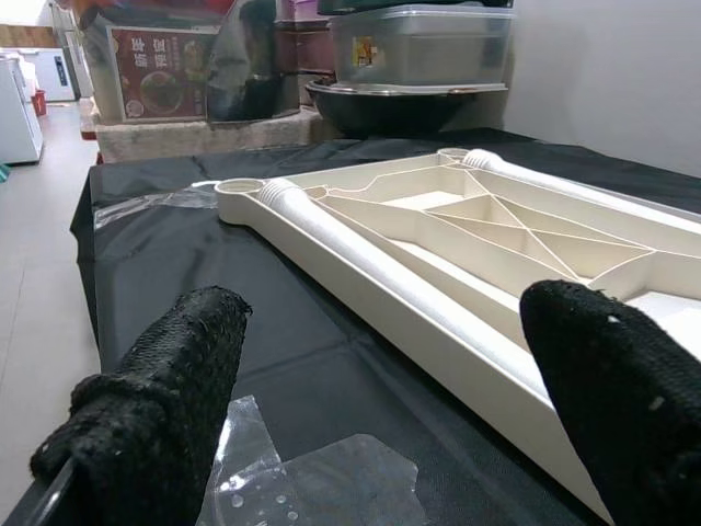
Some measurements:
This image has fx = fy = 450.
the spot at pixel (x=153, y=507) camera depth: 2.4 in
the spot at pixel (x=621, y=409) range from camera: 2.7 in
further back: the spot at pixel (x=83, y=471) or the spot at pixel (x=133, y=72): The spot at pixel (x=133, y=72)
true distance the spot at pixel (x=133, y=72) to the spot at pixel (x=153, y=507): 42.9 in
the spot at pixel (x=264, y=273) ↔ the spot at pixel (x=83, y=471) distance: 13.0 in
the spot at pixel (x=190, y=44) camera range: 38.5 in
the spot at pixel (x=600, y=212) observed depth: 17.7 in
